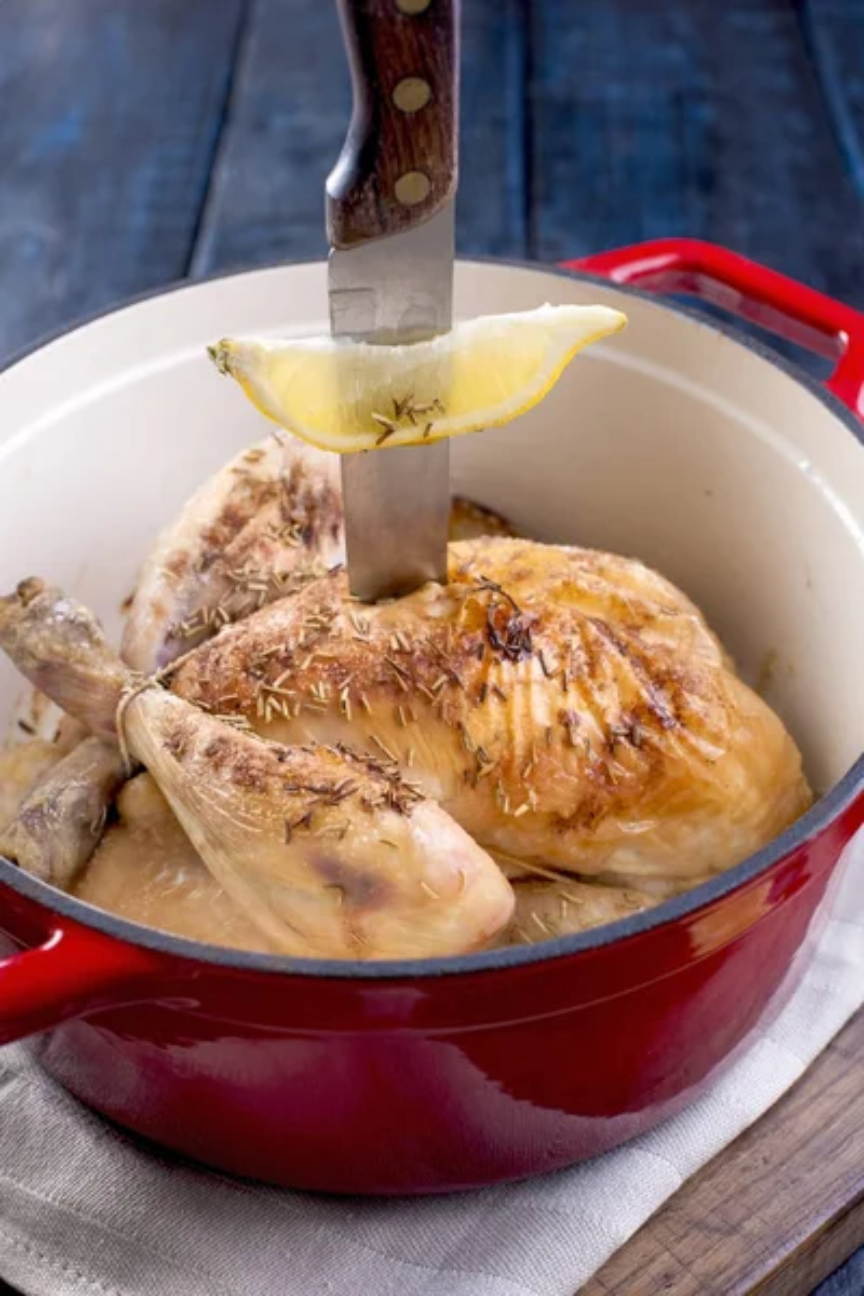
please estimate depth for the surface at column 353, row 934
Give it in metres. ~0.510m
Range to the lemon wedge (metres)? ~0.527m
How much distance lies between the lemon wedge at column 411, row 376 and the surface at column 450, row 1005, point to point (metres)? ~0.137m
what is distance of the surface at column 450, row 1005 to the camera
Give it in metres. ~0.471m
distance the surface at column 33, row 646 and the surface at column 433, row 342
Give it in metres. ~0.117m
At what distance from the camera does the surface at column 33, row 646 appear (metres)? ~0.563m
